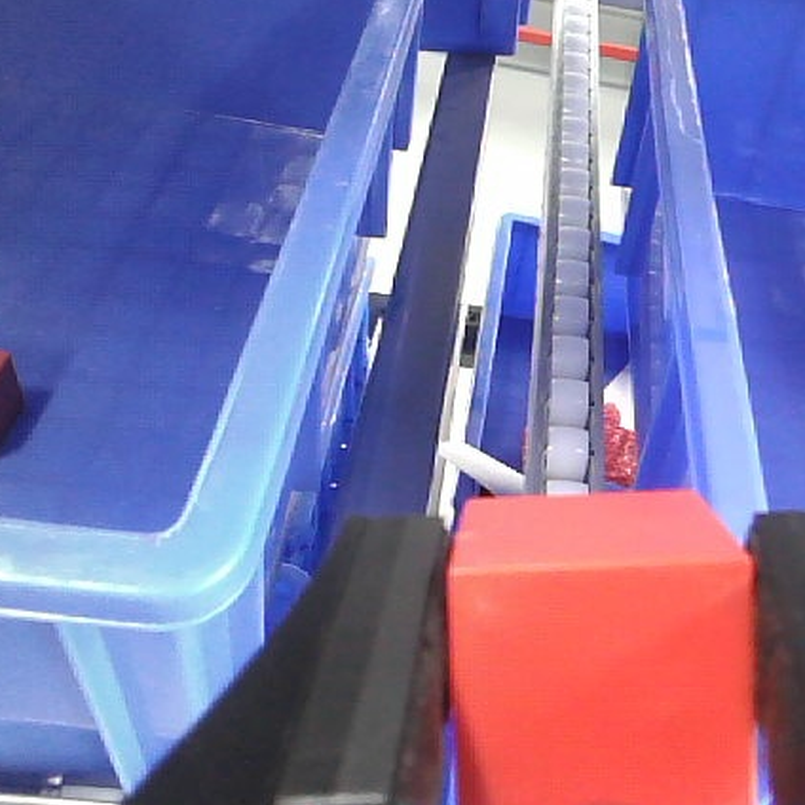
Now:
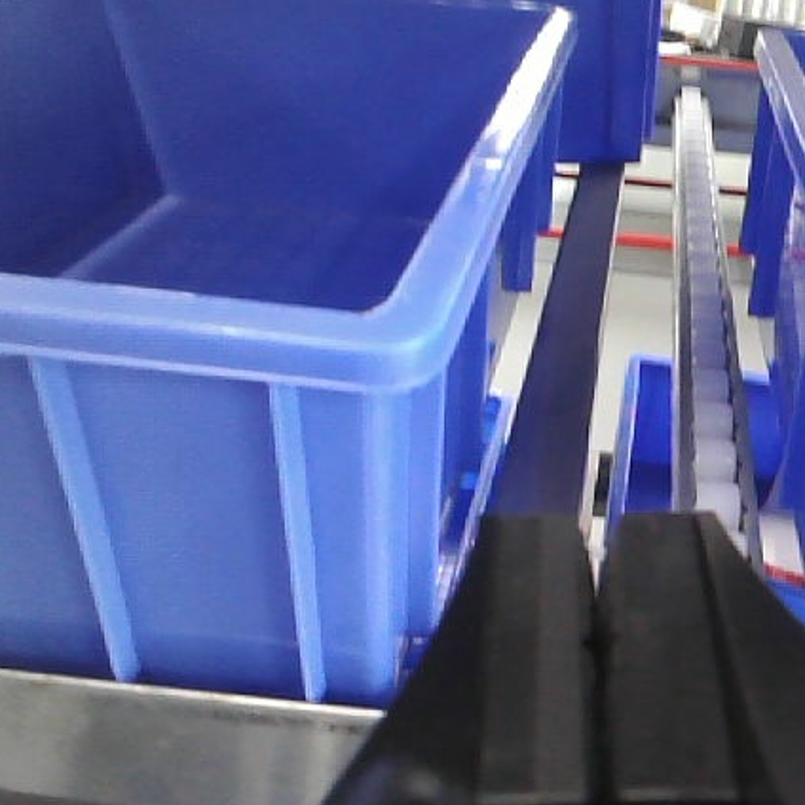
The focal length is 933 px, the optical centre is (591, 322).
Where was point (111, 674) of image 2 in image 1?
out of view
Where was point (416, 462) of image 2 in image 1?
[232, 614]
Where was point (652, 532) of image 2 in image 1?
on the gripper
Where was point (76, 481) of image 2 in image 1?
out of view
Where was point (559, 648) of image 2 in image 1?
on the gripper
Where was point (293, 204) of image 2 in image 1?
[111, 93]
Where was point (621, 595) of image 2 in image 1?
on the gripper
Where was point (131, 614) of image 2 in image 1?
out of view
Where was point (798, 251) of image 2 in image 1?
[664, 265]
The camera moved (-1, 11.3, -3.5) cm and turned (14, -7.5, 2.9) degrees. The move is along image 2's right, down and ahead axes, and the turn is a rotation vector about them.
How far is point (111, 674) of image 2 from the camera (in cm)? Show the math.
Same point in image 1: out of view, so can't triangulate
Depth by eye ≈ 33.1 cm
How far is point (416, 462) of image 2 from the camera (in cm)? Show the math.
Same point in image 1: (232, 614)
Lens distortion: small
Corrected for the turn = (232, 614) rotated by (-14, 7.5, -2.9) degrees = (356, 889)
Shift in y = 889 - 462 = 427 px
Pixels from centre = 889 - 322 = 567 px
Depth = (focal length × move down - pixels from centre × move ahead) / shift = (933 × 11.3 - 567 × (-3.5)) / 427 = (10542.9 - (-1984.5)) / 427 = 12527.4 / 427 = 29.3 cm
